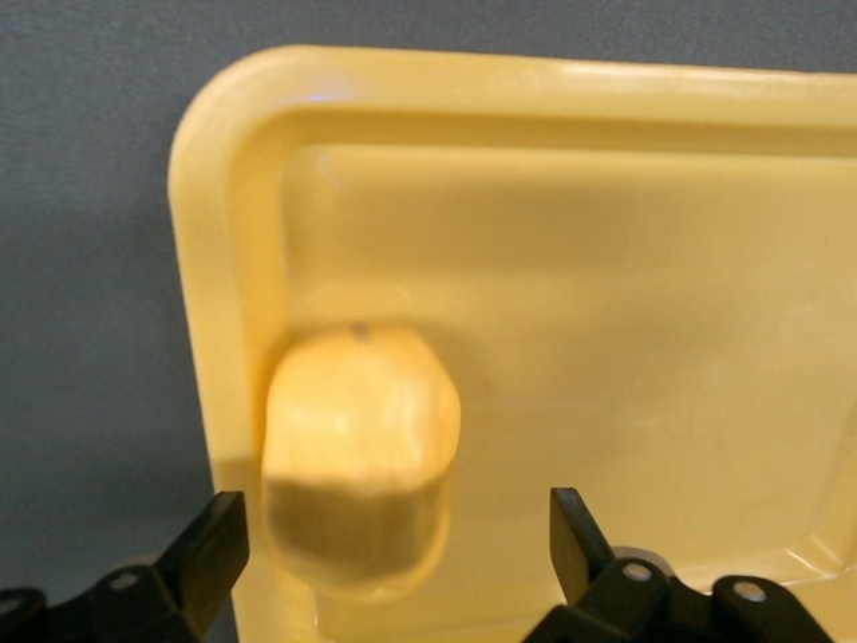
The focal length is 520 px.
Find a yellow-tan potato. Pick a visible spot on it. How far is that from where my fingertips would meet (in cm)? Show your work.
Where the fingertips would meet: pixel (400, 523), depth ≈ 16.4 cm
Yellow-tan potato: pixel (359, 449), depth ≈ 15.3 cm
Ahead = object depth − fingertip depth = 15.3 − 16.4 = -1.1 cm
Right of the fingertips ≈ -1.1 cm
Down from the fingertips ≈ -2.6 cm
Total distance = √(ahead² + right² + down²) = √((-1.1)² + (-1.1)² + (-2.6)²) = 3.0 cm
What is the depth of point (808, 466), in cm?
25.0
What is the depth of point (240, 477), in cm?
17.0
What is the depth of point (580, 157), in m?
0.175
